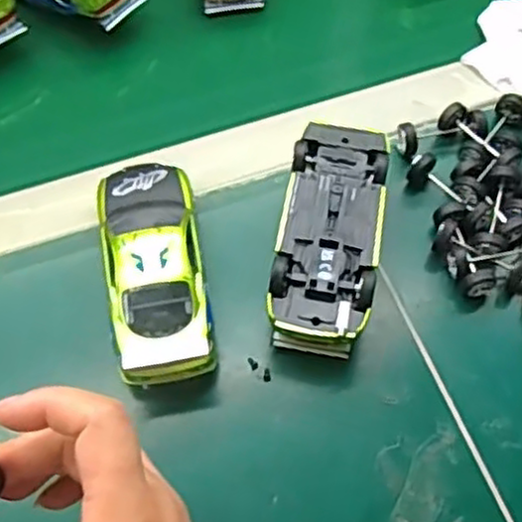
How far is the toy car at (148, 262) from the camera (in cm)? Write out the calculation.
Edge pixels: (137, 164), (172, 383)
Actual size ≈ 11.8 cm
Size in pixels = √((172 - 137)² + (383 - 164)²) = 222 px
Focal length ≈ 730 px
Distance = focal length · actual size / size in pixels = 730 · 11.8 / 222 = 38.8 cm
